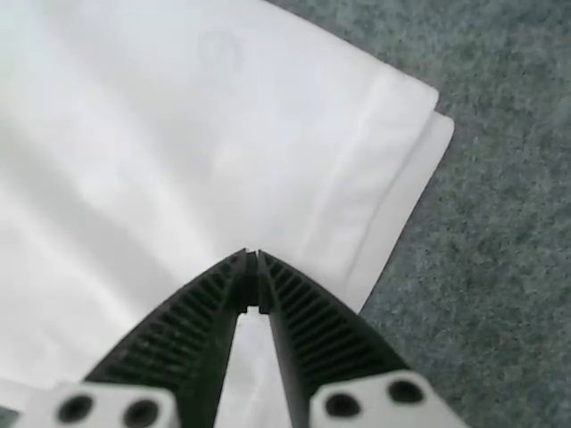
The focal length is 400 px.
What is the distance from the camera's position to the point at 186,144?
125 mm

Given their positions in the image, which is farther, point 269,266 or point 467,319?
point 467,319

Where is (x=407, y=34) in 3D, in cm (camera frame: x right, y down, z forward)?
(4.0, -5.4, 12.7)

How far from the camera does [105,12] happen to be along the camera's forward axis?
0.118m

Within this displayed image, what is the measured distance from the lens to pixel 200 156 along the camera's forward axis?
127 mm

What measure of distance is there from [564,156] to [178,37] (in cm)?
13.1

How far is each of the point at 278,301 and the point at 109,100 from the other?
3.08 inches

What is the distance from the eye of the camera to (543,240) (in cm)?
14.2

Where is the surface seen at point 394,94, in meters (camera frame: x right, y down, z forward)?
(0.035, -0.035, 0.126)

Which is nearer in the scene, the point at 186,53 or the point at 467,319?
the point at 186,53

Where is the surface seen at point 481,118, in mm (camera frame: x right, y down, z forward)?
(65, -29, 132)

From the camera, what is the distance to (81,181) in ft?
0.409

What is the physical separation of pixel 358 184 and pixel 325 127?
22mm

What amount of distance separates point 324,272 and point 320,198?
0.081ft

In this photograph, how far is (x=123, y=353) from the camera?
8.7cm

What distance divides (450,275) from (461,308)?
0.043ft

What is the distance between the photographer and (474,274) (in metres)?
0.142

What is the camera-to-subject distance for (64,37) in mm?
118

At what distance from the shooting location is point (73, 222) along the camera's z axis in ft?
0.414

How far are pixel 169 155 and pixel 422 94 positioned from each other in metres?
0.081
